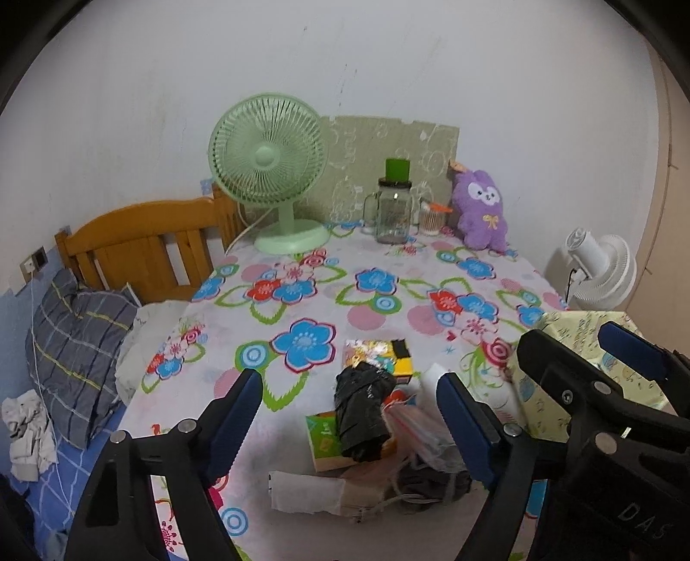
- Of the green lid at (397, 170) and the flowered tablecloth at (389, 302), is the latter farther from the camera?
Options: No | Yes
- No
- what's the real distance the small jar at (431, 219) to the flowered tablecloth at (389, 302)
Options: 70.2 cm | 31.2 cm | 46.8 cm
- 31.2 cm
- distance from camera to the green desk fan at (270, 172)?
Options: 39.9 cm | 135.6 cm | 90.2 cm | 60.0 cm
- 39.9 cm
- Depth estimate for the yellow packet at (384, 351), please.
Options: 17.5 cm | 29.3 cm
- 29.3 cm
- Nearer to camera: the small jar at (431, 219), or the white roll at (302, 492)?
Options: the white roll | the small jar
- the white roll
